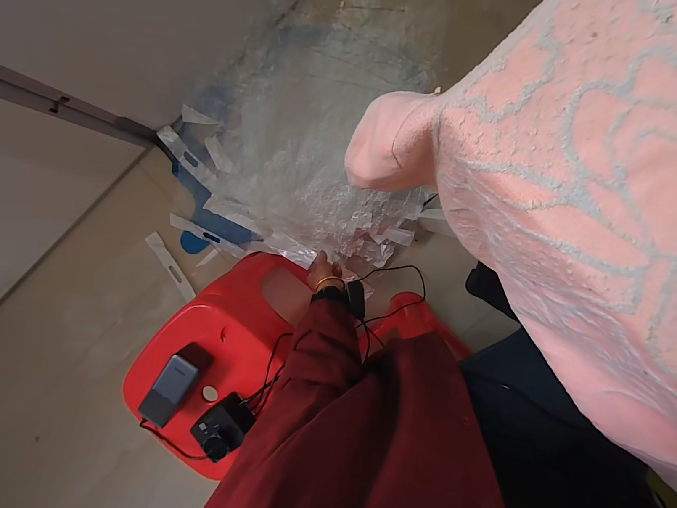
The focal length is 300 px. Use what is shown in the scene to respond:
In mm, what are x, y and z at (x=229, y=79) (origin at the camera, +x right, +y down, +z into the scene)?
(-313, -500, 850)

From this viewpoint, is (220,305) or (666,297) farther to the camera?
(220,305)

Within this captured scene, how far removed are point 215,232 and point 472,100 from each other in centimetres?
90.7

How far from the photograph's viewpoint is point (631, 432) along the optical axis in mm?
304

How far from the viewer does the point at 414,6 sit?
2.390ft

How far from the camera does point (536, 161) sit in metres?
0.171

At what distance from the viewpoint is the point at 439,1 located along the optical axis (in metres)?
0.719

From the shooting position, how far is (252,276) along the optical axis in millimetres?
641

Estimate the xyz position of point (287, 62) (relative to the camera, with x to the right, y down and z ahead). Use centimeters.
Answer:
(-13.5, -50.6, 78.4)

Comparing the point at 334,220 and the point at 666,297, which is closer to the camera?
the point at 666,297

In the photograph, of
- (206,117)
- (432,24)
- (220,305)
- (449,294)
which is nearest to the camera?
(220,305)

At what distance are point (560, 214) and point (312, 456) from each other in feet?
0.764

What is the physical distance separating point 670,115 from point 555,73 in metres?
0.066

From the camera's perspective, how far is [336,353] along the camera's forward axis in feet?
1.369

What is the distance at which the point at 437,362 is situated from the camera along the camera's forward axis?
0.425 m

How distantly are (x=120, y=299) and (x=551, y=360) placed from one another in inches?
48.78

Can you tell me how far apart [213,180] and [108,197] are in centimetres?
40.5

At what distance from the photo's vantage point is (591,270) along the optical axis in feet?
0.576

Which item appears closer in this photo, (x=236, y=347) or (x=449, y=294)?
(x=236, y=347)

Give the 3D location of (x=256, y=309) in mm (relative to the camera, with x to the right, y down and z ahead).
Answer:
(-154, 105, 559)

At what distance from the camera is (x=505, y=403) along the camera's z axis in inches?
14.45

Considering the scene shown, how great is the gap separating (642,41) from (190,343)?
615 mm

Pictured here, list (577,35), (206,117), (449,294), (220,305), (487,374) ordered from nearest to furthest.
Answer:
1. (577,35)
2. (487,374)
3. (220,305)
4. (206,117)
5. (449,294)
